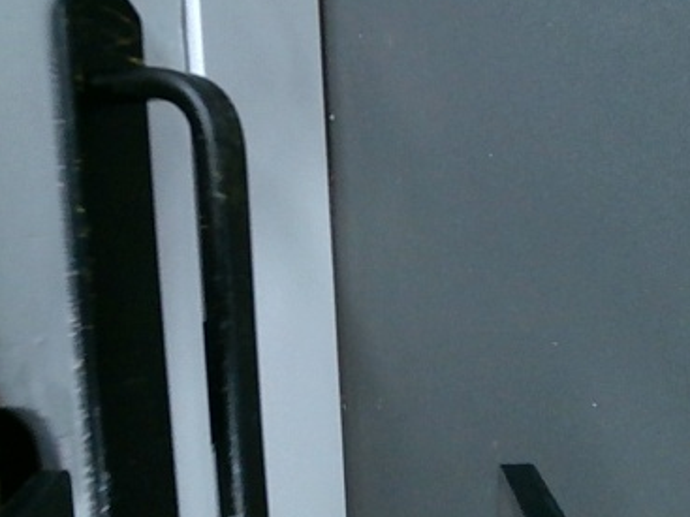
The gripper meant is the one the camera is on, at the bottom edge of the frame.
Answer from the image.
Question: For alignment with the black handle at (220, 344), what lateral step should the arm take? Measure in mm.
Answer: left by 16 mm

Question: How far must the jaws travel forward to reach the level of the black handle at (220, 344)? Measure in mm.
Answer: 8 mm

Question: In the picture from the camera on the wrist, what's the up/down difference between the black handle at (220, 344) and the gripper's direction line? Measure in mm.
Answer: up by 37 mm

